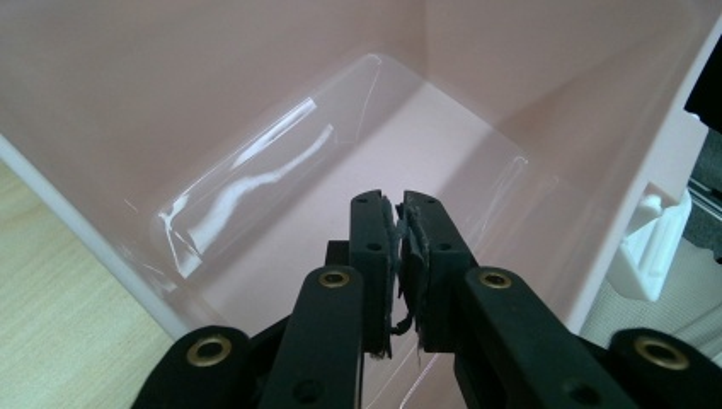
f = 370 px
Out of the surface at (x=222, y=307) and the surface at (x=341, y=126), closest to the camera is the surface at (x=222, y=307).
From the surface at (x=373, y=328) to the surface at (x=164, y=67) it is 14.0 cm.
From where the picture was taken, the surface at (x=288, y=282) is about 19.1 cm away.
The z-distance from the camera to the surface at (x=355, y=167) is 22.8 cm.
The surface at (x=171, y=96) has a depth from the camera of 16.5 cm.
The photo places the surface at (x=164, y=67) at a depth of 15.3 cm.
